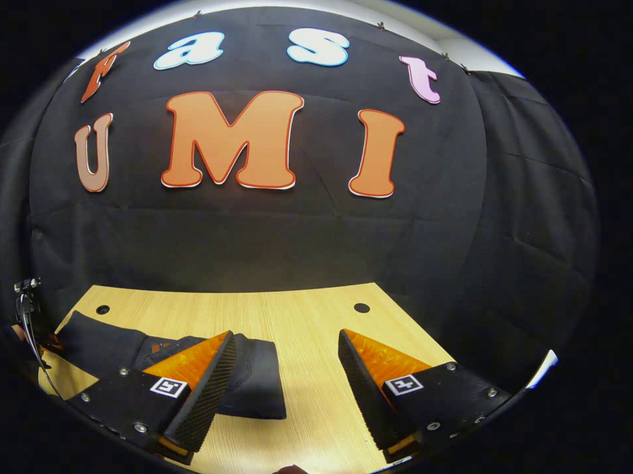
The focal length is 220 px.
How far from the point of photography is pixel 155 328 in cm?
41.5

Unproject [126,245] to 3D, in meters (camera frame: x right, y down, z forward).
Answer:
(-0.619, 0.028, 0.494)

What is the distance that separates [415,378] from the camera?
7.0 cm

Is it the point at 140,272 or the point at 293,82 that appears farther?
the point at 140,272

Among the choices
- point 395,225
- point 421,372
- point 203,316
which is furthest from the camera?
point 395,225

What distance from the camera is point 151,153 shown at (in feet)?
1.344

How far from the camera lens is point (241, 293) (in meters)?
0.690

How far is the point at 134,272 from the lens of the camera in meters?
0.539

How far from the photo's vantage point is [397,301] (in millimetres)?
924

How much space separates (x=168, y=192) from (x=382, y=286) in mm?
899

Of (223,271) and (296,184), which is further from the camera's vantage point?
(223,271)

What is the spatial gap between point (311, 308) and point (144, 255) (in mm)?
593

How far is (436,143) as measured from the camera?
639mm

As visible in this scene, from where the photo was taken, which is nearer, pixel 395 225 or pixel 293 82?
pixel 293 82

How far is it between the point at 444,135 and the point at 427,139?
12.1cm

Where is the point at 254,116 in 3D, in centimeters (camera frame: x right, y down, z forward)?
(-14.3, -35.5, 44.8)

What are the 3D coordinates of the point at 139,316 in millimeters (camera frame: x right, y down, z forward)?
(-527, 277, 437)

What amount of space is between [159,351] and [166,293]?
32.3cm

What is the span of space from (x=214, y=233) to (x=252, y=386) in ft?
1.547

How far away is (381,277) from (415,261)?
16.7cm

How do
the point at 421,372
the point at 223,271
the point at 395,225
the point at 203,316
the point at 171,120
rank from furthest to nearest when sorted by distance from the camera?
the point at 395,225
the point at 223,271
the point at 203,316
the point at 171,120
the point at 421,372

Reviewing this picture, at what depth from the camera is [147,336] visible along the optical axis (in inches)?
14.49

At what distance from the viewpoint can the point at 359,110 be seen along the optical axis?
516 mm
